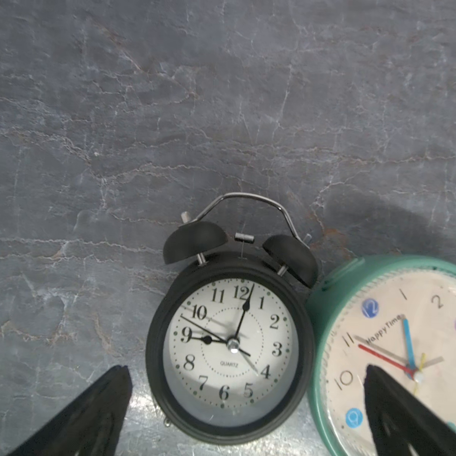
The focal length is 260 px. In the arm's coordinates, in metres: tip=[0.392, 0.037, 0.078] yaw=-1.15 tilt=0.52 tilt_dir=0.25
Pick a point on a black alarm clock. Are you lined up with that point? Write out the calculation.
Black alarm clock: at (232, 343)
Spot straight below the gripper: (240, 338)
Offset right in the image ≈ -0.004 m
Offset up in the image ≈ -0.002 m
Image right, in the arm's axes = (cos(yaw), sin(yaw)) = (cos(-1.15), sin(-1.15)) = (0.408, -0.913)
Image up, in the arm's axes = (-sin(yaw), cos(yaw)) = (0.913, 0.408)
Move = offset right · image right + offset up · image up = -0.004 · (0.408, -0.913) + (-0.002) · (0.913, 0.408) = (-0.003, 0.003) m
Goal = tip + move = (0.392, 0.037) + (-0.003, 0.003) = (0.389, 0.040) m
Distance to move = √((-0.003)² + 0.003²) = 0.004 m
Lined up (within 0.02 m)? 0.004 < 0.02, so yes
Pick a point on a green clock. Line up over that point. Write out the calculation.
Green clock: at (436, 335)
Spot straight below the gripper: (240, 338)
Offset right in the image ≈ 0.114 m
Offset up in the image ≈ -0.004 m
Image right, in the arm's axes = (cos(yaw), sin(yaw)) = (cos(-1.15), sin(-1.15)) = (0.408, -0.913)
Image up, in the arm's axes = (-sin(yaw), cos(yaw)) = (0.913, 0.408)
Move = offset right · image right + offset up · image up = 0.114 · (0.408, -0.913) + (-0.004) · (0.913, 0.408) = (0.043, -0.106) m
Goal = tip + move = (0.392, 0.037) + (0.043, -0.106) = (0.435, -0.069) m
Distance to move = √(0.043² + (-0.106)²) = 0.114 m
Lined up to begin with (within 0.02 m)? 0.114 ≥ 0.02, so no
